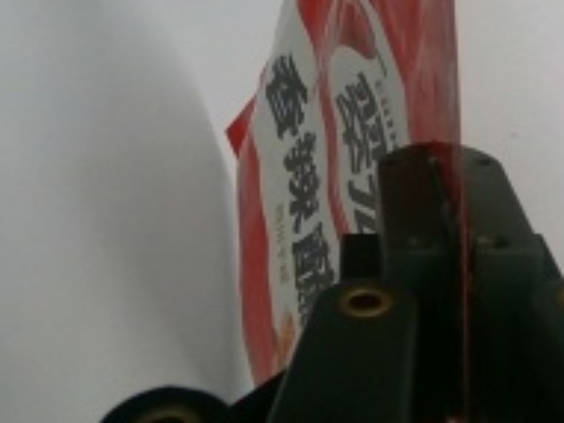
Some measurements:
The spot at pixel (231, 84) is at a depth of 335 millimeters.
Depth comparison of the spot at pixel (202, 193) and the red packet near (370, 105): the farther is the spot at pixel (202, 193).
The spot at pixel (57, 261) sits 307 millimeters from the camera.
Seen from the camera, the spot at pixel (222, 176) lies at a depth of 325 millimeters.
Along the camera's viewing axis, the spot at pixel (157, 57) is 331 millimeters out.
Between the spot at pixel (527, 267) and the spot at pixel (163, 199), the one that comes first in depth is the spot at pixel (527, 267).
